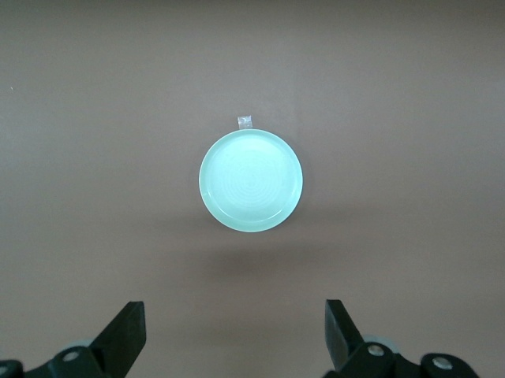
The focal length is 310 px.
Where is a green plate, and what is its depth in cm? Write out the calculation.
Position in the image: (251, 179)
Edges: (214, 144), (287, 217)
Size in pixels = sqrt((287 - 214)^2 + (217 - 144)^2) = 103 px
True size: about 18.5 cm
Distance from the camera = focal length * true size / size in pixels = 310 * 18.5 / 103 = 55.7 cm
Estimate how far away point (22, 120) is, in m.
0.556
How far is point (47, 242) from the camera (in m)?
0.584
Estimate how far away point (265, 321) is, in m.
0.595
